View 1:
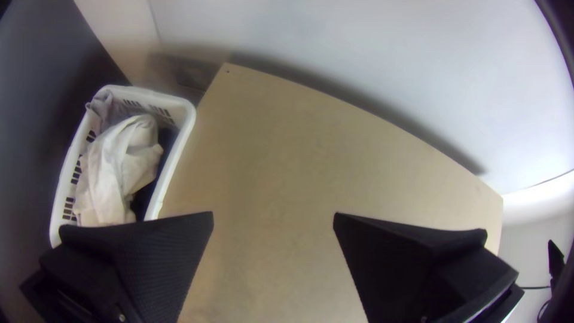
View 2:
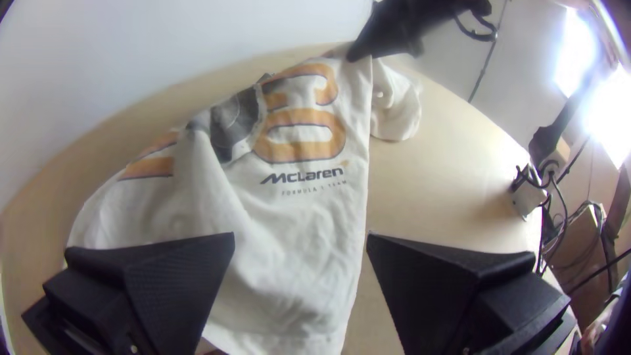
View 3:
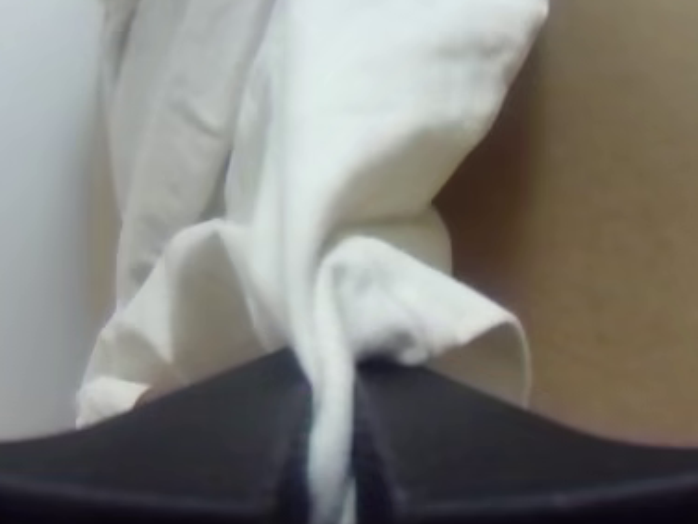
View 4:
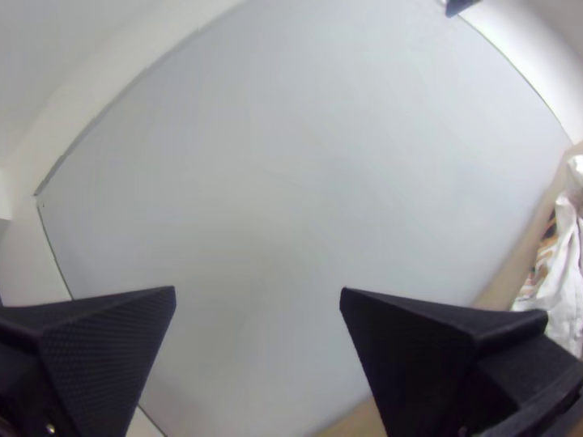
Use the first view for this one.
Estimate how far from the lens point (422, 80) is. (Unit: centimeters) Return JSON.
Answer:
{"result_cm": 39.8}
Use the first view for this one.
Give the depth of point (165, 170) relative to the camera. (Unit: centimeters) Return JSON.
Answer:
{"result_cm": 38.8}
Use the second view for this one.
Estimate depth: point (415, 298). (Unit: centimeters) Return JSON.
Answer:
{"result_cm": 6.5}
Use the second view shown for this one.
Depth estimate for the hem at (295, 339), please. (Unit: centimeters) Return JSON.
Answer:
{"result_cm": 14.8}
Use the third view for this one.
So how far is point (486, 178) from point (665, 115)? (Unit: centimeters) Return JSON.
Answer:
{"result_cm": 7.1}
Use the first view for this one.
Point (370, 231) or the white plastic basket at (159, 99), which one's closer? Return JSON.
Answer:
{"result": "point (370, 231)"}
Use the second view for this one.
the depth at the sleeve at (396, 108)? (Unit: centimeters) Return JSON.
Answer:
{"result_cm": 33.4}
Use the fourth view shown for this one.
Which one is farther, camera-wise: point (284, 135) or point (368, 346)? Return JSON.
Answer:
{"result": "point (284, 135)"}
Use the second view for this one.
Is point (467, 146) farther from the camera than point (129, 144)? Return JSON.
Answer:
{"result": true}
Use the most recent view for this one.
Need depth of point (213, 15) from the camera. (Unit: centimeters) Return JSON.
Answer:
{"result_cm": 87.7}
